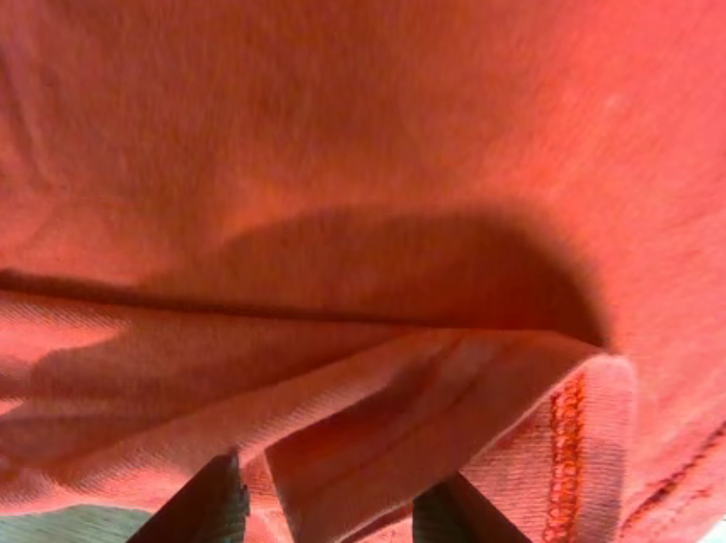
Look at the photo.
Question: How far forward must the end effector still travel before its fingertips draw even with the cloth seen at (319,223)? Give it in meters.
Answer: Approx. 0.032 m.

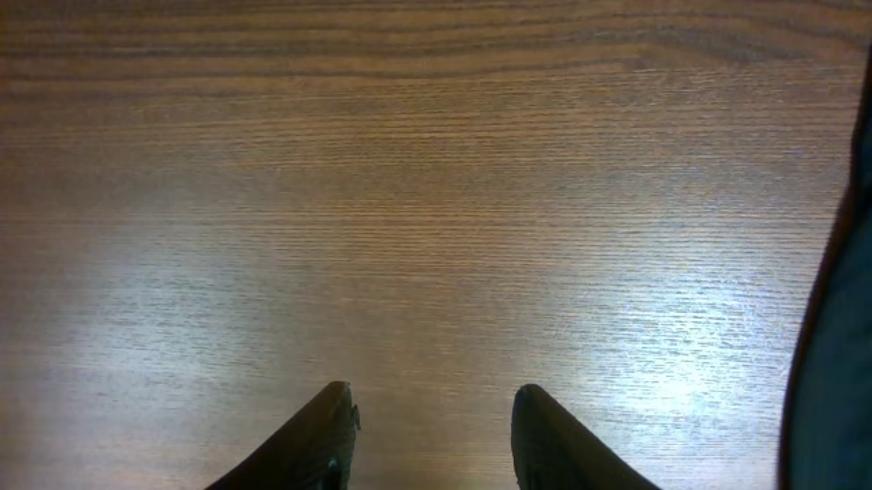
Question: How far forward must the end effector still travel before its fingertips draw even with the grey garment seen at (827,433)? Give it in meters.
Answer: Approx. 0.104 m.

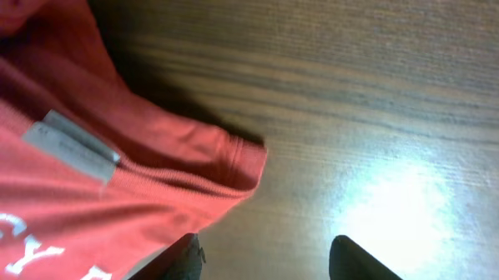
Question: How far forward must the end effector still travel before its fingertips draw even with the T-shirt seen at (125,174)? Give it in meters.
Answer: Approx. 0.054 m.

